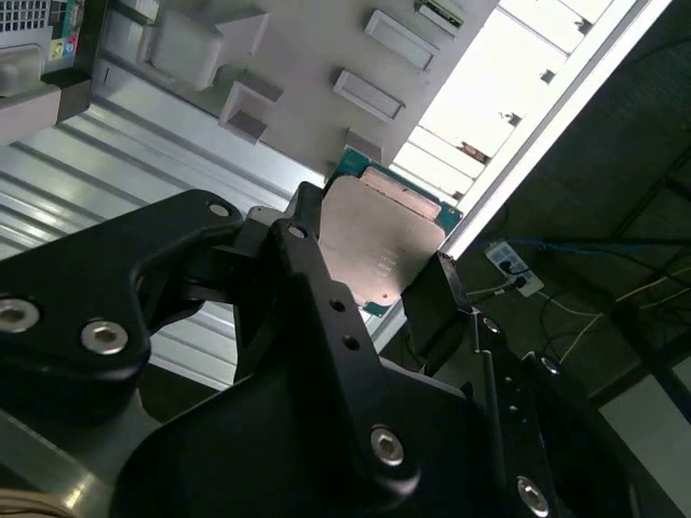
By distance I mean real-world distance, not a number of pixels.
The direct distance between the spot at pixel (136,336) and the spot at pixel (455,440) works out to 6.0 cm.
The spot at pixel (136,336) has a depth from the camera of 6.5 cm.
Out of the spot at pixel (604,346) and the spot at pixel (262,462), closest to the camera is the spot at pixel (262,462).
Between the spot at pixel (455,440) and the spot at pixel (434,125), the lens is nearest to the spot at pixel (455,440).
